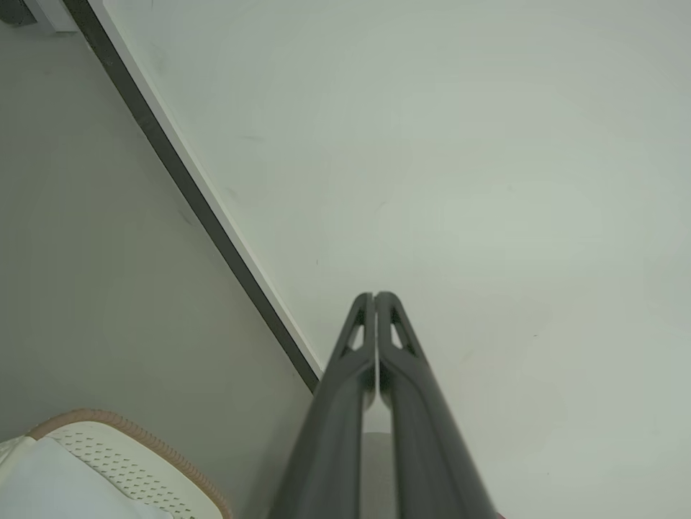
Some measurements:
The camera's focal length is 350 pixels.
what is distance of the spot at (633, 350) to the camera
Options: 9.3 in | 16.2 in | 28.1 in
28.1 in
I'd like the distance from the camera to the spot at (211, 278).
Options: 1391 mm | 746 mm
746 mm
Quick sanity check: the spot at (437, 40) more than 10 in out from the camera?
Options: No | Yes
Yes
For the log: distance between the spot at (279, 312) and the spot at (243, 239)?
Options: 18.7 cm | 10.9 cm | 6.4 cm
18.7 cm
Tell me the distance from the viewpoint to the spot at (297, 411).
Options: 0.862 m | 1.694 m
0.862 m
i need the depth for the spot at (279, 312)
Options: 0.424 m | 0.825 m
0.825 m
